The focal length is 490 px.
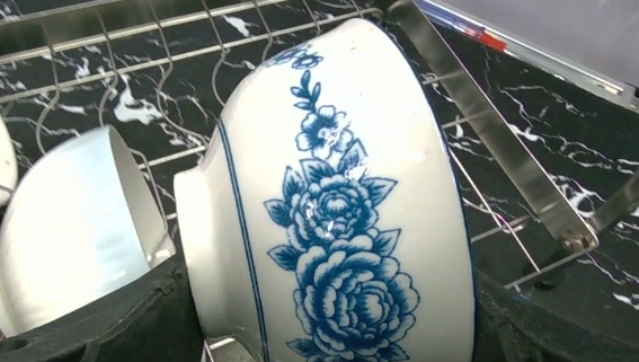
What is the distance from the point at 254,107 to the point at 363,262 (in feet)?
0.145

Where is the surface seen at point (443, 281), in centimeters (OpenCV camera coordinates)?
(2.4, 1.9, 9.3)

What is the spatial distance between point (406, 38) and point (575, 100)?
0.161m

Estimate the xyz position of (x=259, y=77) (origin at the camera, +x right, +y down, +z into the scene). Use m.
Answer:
(-0.014, -0.025, 0.120)

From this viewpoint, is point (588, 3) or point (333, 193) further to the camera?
point (588, 3)

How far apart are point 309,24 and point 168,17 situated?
0.409 ft

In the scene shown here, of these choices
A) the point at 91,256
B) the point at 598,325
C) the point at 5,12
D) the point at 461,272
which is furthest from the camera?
the point at 5,12

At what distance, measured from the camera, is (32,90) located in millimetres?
379

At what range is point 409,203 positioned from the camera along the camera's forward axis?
95 mm

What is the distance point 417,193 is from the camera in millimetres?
96

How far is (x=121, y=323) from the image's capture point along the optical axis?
0.081 metres

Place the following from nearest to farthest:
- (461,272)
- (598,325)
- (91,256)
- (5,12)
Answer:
(461,272) → (91,256) → (598,325) → (5,12)

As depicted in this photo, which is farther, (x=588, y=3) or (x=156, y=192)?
(x=588, y=3)

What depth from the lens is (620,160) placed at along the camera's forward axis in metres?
0.396

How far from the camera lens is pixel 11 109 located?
37.3 cm

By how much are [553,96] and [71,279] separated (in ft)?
1.332

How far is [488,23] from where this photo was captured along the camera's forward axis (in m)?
0.497

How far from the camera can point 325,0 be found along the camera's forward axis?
1.540ft

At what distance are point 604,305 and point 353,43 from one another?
12.09 inches

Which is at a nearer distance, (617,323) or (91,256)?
(91,256)

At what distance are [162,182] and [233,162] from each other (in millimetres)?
258

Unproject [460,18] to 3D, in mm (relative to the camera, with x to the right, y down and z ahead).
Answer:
(138, -158, 477)

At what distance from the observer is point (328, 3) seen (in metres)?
0.467
